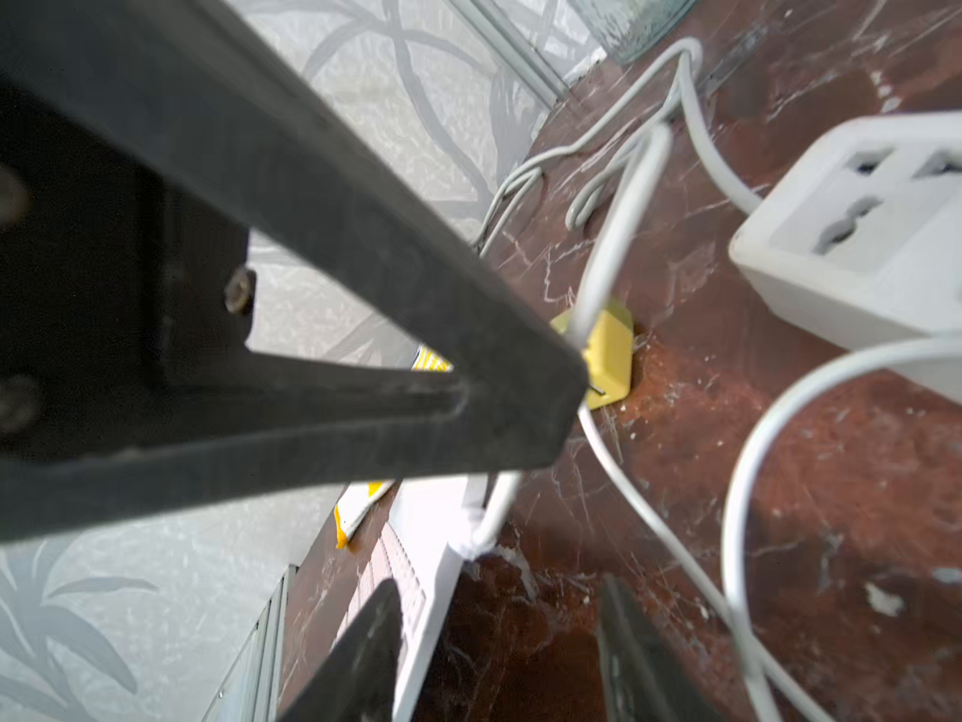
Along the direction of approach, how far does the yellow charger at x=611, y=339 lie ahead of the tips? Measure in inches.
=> 4.2
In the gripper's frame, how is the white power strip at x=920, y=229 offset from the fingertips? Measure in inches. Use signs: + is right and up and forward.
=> [3.7, 2.9, 1.3]
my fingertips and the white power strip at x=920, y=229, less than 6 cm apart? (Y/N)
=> N
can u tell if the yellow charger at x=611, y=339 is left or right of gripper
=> right
